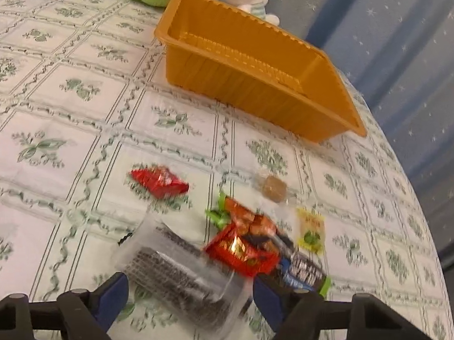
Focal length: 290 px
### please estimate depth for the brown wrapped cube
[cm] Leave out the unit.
25.0

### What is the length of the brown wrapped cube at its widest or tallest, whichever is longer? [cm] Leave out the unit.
3.6

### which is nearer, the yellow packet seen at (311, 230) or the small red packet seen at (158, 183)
small red packet

